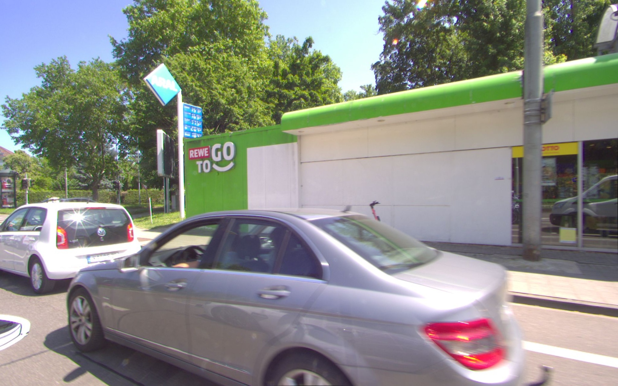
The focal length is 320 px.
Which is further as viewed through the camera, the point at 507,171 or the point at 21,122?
the point at 21,122

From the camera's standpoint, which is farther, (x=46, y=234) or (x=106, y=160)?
(x=106, y=160)

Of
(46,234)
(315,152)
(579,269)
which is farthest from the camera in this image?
(315,152)

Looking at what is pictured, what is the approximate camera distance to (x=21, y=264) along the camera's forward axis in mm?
5510

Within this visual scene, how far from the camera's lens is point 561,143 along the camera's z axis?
288 inches

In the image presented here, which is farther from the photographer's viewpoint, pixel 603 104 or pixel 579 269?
pixel 603 104

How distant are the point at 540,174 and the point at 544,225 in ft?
3.47

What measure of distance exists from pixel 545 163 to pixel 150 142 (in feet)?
84.9

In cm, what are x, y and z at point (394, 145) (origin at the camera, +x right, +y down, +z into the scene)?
(250, -151, 926)

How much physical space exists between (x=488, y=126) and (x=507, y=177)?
4.33ft

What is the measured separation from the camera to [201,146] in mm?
13285

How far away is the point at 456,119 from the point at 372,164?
8.44 ft

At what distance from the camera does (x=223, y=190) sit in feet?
41.5

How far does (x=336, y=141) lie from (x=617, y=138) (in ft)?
22.0

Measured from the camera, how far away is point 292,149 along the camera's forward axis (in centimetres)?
1091

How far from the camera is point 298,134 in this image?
10712 mm

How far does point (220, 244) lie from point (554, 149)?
7.83m

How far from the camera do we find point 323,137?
10.5m

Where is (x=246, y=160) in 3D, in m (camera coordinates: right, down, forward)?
(-2.40, -1.40, 12.00)

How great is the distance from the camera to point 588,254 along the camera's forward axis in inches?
275

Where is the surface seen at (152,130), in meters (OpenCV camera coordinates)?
(-12.18, -5.15, 24.59)

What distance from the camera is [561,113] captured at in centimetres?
729

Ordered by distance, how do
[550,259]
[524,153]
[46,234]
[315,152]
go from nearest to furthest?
[46,234] → [550,259] → [524,153] → [315,152]
